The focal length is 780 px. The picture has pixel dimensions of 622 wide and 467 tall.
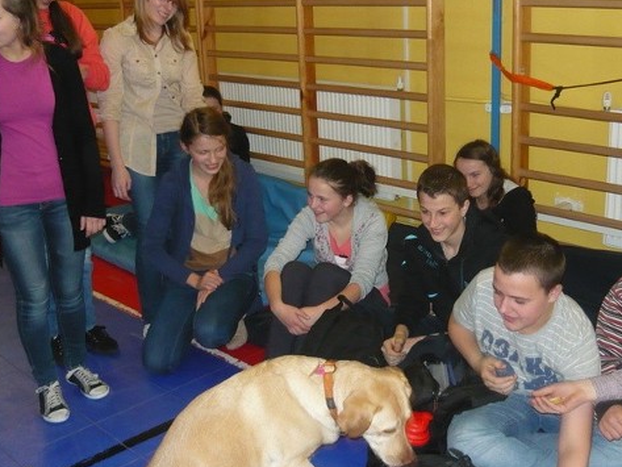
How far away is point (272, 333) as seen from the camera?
3599 millimetres

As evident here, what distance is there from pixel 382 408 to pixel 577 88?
2674mm

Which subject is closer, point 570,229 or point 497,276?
point 497,276

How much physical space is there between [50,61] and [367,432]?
77.0 inches

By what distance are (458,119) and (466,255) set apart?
1767 millimetres

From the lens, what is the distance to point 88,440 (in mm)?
3298

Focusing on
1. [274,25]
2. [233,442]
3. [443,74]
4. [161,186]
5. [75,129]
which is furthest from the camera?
[274,25]

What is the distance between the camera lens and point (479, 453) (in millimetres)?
2674

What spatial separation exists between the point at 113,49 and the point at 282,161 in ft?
7.07

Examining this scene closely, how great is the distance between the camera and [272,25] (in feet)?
19.3

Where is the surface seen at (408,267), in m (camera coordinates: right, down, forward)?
(0.43, 0.15, 3.41)

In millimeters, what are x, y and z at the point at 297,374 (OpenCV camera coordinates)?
(-40, 434, 2402)

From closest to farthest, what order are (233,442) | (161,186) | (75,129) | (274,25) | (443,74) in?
(233,442)
(75,129)
(161,186)
(443,74)
(274,25)

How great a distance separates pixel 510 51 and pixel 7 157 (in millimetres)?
2751

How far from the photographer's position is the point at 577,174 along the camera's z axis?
4368 millimetres

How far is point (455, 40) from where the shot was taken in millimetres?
4656

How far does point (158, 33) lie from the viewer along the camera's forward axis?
4.15 metres

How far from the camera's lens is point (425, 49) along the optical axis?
4.83 metres

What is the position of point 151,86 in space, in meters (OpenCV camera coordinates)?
(-0.85, -0.78, 4.20)

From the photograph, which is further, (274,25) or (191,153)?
(274,25)

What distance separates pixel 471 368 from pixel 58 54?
207 cm

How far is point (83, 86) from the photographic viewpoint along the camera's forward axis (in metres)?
3.33
